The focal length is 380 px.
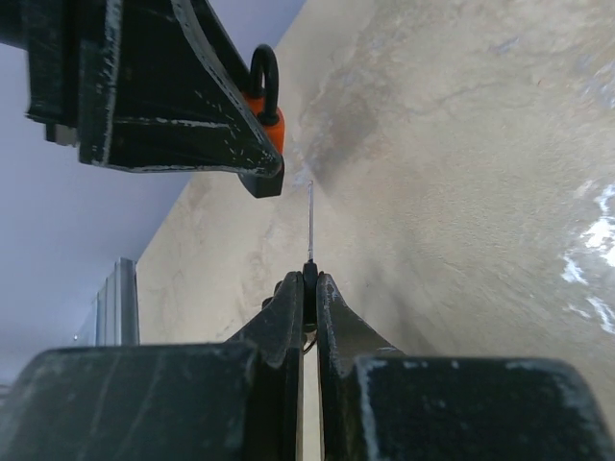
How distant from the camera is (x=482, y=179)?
0.16 metres

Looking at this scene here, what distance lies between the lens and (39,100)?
0.429ft

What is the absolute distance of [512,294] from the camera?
5.57 inches

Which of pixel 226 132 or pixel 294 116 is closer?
pixel 226 132

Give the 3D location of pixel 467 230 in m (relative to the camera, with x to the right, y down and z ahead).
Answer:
(0.065, -0.003, 0.162)

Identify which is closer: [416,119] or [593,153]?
[593,153]

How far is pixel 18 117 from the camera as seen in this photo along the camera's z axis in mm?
340

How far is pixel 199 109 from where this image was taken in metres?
0.15

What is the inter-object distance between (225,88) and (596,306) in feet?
0.51

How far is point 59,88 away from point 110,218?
353 millimetres

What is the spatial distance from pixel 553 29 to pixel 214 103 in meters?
0.15

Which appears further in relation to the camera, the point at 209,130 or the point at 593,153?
the point at 209,130

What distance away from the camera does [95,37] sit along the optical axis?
0.12m

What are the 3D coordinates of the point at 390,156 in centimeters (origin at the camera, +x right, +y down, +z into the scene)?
(4.1, -4.4, 20.6)

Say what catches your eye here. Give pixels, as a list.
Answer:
- key [310,222]

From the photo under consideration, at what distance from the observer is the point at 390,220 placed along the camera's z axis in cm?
19.4

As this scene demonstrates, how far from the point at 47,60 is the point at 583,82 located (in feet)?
0.63

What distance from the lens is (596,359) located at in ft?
0.39
